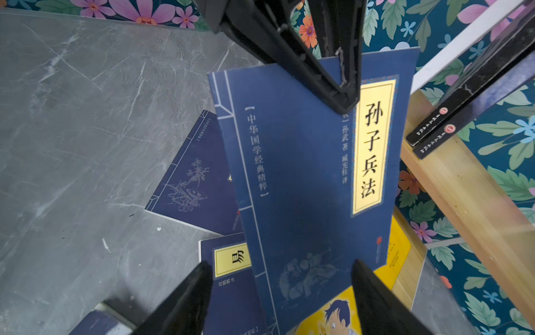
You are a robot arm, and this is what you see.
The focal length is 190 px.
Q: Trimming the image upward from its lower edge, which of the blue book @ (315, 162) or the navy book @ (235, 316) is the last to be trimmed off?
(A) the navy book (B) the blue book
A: (B)
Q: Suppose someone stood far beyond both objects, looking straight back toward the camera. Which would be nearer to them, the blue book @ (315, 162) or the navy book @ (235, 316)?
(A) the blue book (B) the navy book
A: (B)
